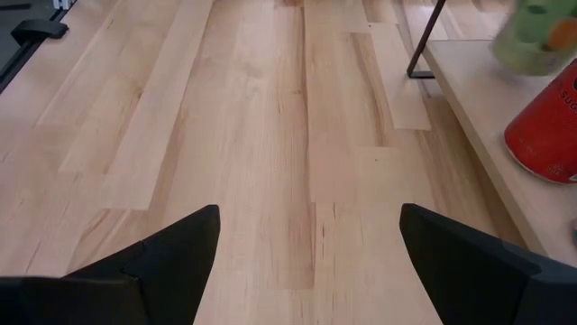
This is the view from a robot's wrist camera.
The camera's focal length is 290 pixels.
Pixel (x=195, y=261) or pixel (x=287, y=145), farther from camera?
Pixel (x=287, y=145)
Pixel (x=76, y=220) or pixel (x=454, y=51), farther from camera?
Pixel (x=454, y=51)
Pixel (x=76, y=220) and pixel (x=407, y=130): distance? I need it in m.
0.320 metres
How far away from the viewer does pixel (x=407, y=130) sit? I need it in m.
0.310 metres
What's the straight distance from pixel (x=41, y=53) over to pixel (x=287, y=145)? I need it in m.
0.327 metres
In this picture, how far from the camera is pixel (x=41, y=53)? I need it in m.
0.354 metres
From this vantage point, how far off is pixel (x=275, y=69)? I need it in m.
0.355 metres
